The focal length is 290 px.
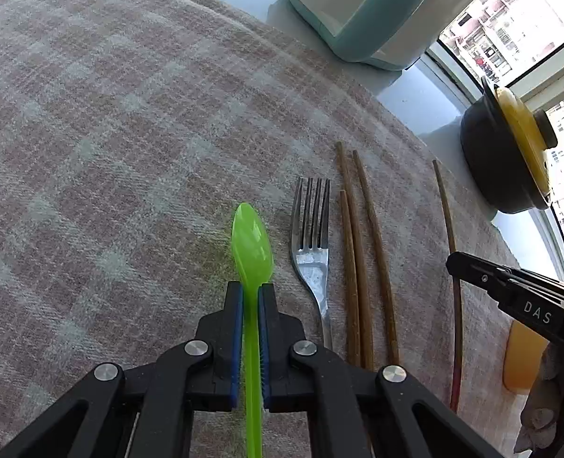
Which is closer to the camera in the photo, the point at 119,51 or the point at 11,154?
the point at 11,154

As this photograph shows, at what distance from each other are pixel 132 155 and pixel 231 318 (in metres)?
0.097

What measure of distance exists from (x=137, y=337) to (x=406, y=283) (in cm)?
16.9

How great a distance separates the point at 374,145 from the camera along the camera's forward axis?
0.209 metres

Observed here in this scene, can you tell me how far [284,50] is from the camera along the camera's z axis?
0.201 metres

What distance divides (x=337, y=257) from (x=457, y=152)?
23.4 cm

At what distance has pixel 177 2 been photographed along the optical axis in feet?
0.563

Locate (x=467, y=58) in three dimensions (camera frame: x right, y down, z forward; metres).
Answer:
(1.769, -1.513, 1.914)

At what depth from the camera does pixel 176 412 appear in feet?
0.177

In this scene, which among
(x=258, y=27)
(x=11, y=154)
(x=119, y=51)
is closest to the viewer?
(x=11, y=154)

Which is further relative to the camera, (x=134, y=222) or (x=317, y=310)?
(x=317, y=310)

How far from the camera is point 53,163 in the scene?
11.0cm

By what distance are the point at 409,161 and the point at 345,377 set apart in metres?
0.205

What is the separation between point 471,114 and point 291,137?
26.0 centimetres

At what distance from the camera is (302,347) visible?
0.081m

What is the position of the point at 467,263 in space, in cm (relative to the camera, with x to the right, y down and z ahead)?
(14.0, 2.6, 18.4)

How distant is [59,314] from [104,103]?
0.379ft

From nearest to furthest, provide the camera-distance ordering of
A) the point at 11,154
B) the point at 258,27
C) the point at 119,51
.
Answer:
1. the point at 11,154
2. the point at 119,51
3. the point at 258,27

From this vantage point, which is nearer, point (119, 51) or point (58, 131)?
point (58, 131)

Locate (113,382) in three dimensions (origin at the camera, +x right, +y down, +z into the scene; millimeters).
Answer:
(-42, 41, 58)

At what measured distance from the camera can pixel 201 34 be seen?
0.560ft

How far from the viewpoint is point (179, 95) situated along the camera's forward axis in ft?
0.493

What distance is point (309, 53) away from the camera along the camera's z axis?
0.214 meters
